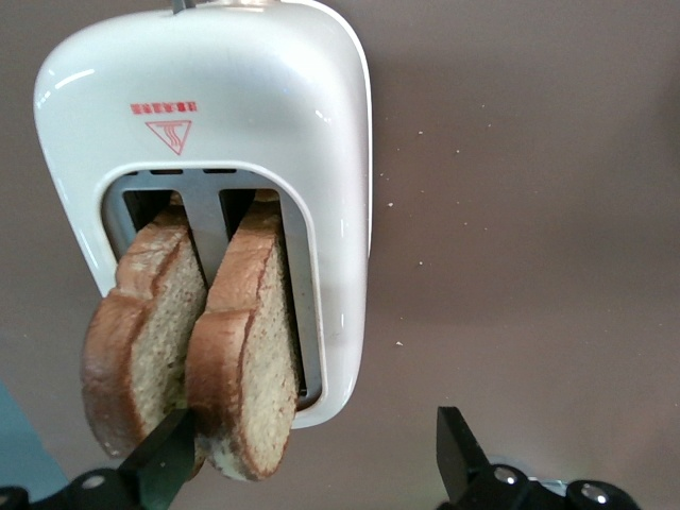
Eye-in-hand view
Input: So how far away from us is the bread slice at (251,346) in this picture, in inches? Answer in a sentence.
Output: The bread slice at (251,346) appears at a camera distance of 5.9 in.
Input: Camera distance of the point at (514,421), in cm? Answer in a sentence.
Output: The z-distance from the camera to the point at (514,421) is 48.7 cm.
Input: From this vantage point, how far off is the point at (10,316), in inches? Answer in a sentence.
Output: The range from the camera to the point at (10,316) is 17.2 in.
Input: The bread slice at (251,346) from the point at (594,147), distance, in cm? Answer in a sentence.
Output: The distance separating the bread slice at (251,346) and the point at (594,147) is roughly 29.4 cm.
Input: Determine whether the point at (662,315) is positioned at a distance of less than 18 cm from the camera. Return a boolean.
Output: False
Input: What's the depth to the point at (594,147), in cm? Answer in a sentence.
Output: In this image, the depth of the point at (594,147) is roughly 30.5 cm.
